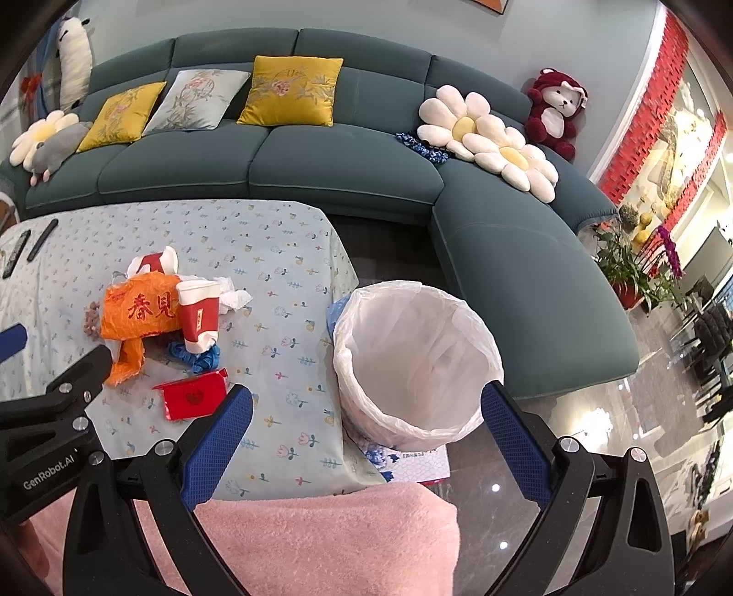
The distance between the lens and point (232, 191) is 85.1 cm.
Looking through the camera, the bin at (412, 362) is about 55.5 cm away.
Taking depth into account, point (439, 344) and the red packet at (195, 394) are 40.5 cm apart.
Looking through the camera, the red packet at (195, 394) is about 29.6 cm away.
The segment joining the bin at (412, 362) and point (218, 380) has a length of 37.0 cm.
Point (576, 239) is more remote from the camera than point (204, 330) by 63.8 cm.
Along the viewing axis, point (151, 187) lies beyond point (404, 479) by 23.1 cm.
